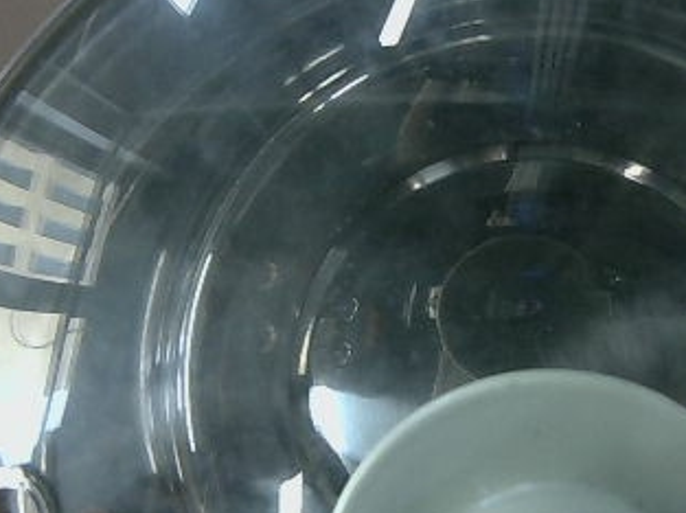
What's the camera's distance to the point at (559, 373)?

15.3 centimeters.

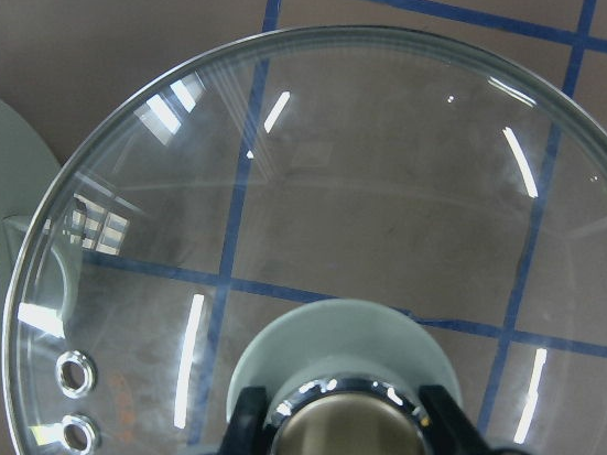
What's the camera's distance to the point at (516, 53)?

38.8 centimeters.

